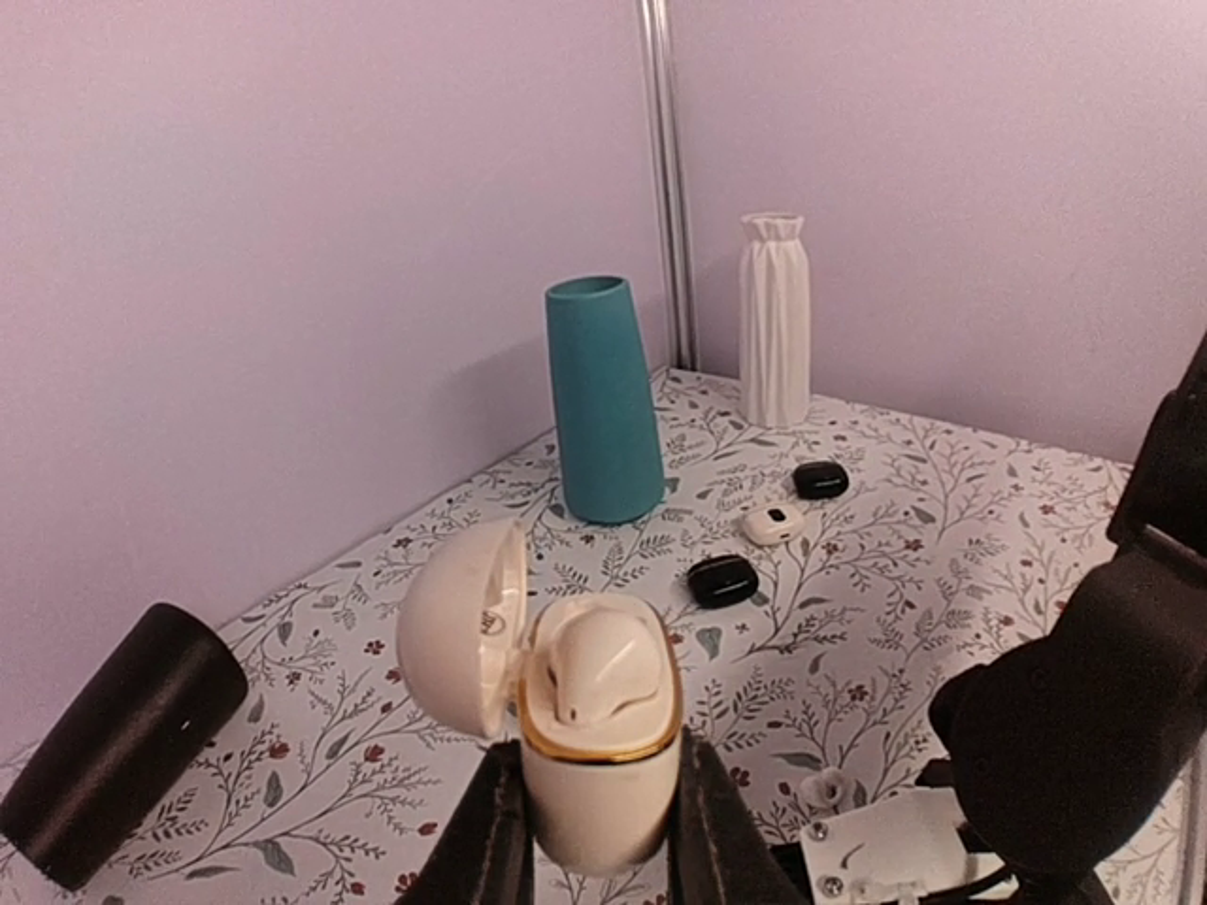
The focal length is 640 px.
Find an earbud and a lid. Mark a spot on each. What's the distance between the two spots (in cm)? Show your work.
Earbud: pixel (606, 664), depth ~ 7.8 cm
Lid: pixel (462, 613), depth ~ 7.6 cm
Gap across the image ~ 1.9 cm
Depth gap = 7.8 - 7.6 = 0.2 cm
Total distance = sqrt(gap across the image**2 + depth gap**2) = sqrt(1.9**2 + 0.2**2) = 1.9 cm
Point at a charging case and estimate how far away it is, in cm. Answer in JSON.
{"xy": [600, 777], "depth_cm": 7.1}
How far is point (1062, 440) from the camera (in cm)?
64.3
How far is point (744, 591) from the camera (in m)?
0.47
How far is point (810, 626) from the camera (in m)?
0.44
